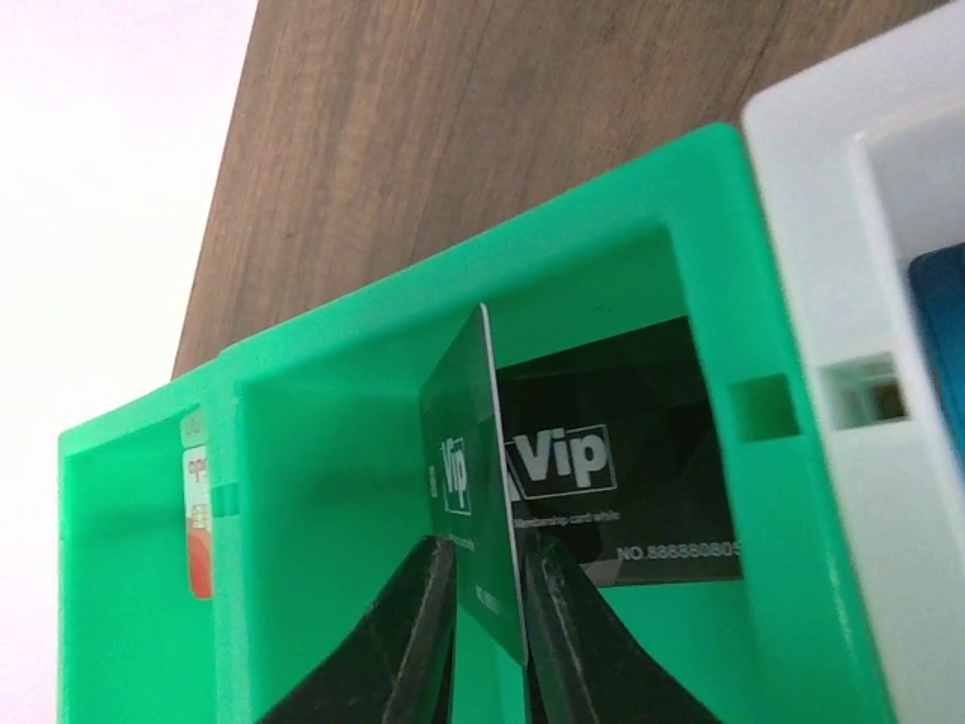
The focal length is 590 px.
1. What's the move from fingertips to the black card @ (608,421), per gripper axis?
2.7 cm to the right, 0.2 cm up, 4.5 cm forward.
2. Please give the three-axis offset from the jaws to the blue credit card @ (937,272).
7.5 cm to the right, 4.4 cm up, 2.5 cm forward.
